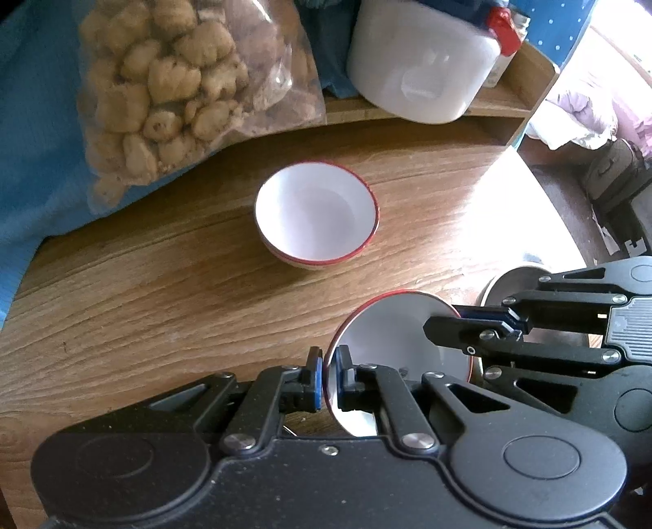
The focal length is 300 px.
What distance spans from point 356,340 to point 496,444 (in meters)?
0.11

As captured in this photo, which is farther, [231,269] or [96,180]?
[231,269]

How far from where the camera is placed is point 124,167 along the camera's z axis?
13.9 cm

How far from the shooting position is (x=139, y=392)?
182 mm

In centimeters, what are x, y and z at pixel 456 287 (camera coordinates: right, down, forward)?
(10.9, 0.7, 24.5)

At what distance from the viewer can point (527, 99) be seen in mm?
264

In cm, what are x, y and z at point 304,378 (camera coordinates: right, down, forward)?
(-0.9, 3.6, 10.7)

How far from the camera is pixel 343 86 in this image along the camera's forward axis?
0.696 feet

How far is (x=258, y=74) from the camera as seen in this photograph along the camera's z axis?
13.4cm

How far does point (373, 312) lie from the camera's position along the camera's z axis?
6.44 inches

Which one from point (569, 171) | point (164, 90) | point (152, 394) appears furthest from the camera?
point (569, 171)

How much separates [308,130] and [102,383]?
30.6cm

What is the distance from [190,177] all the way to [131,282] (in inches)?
4.39

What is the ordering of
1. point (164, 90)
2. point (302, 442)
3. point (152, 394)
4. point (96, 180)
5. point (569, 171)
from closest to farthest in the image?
point (302, 442)
point (164, 90)
point (96, 180)
point (152, 394)
point (569, 171)

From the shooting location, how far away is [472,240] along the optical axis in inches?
10.46

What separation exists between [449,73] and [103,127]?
0.22m

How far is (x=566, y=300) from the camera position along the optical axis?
0.378 feet

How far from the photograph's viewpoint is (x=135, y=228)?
0.745 ft

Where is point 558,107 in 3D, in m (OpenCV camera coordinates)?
(1.000, -0.751, 0.871)

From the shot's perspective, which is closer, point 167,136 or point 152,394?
point 167,136

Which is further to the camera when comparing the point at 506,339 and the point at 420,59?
the point at 420,59

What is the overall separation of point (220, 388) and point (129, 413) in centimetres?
3.0

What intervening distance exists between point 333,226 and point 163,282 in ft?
0.47
